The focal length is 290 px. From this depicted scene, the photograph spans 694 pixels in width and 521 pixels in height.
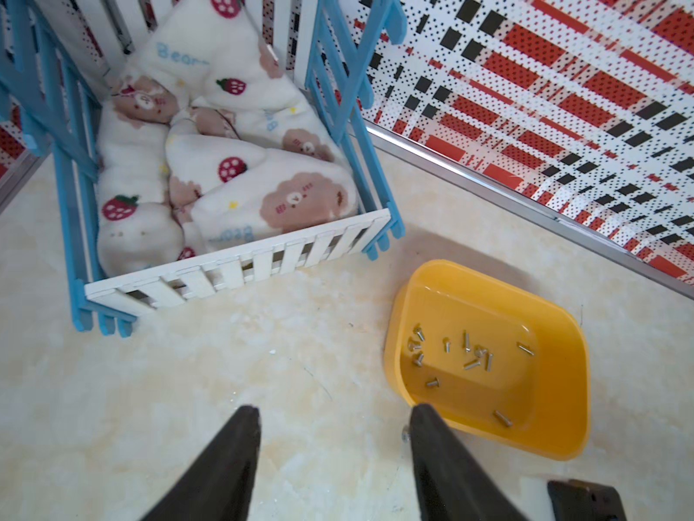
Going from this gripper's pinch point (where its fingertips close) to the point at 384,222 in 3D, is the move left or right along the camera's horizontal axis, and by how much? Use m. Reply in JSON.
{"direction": "right", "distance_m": 0.043}

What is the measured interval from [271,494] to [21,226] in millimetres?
375

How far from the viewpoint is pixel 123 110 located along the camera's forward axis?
0.299m

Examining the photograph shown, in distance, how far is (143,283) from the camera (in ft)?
0.747

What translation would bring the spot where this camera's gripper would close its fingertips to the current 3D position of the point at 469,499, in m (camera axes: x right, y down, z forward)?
(0.030, -0.004, -0.034)

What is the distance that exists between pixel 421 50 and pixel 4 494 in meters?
0.617

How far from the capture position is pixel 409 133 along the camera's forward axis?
0.505m

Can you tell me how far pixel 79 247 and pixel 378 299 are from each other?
311 mm

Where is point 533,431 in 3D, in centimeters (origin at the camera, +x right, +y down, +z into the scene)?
(23.3, 20.1, 38.2)

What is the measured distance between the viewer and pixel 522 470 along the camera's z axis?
0.379 m

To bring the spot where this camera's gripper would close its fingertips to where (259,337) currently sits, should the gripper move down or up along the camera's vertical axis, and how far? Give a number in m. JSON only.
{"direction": "down", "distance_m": 0.033}

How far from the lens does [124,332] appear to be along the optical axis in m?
0.280

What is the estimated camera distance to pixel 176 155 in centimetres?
31.4

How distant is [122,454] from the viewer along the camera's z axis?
0.271 metres

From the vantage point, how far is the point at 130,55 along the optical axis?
311 millimetres

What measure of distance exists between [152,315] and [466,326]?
389mm

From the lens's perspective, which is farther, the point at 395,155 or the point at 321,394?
the point at 395,155

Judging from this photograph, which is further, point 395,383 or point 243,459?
point 395,383

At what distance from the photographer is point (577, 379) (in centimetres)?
37.2

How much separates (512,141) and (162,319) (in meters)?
0.545

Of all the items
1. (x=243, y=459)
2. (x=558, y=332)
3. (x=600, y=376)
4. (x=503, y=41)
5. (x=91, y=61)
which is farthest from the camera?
(x=600, y=376)

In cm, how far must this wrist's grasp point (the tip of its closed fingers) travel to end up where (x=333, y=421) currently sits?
26.6

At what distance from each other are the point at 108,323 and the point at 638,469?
674 millimetres

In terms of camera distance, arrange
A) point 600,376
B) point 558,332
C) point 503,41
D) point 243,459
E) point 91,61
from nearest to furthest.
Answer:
point 243,459 → point 91,61 → point 503,41 → point 558,332 → point 600,376

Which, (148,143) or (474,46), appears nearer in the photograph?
(148,143)

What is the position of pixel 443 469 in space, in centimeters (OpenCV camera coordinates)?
(2.3, 4.7, 7.2)

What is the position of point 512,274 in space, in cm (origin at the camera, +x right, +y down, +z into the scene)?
(25.0, 1.9, 46.0)
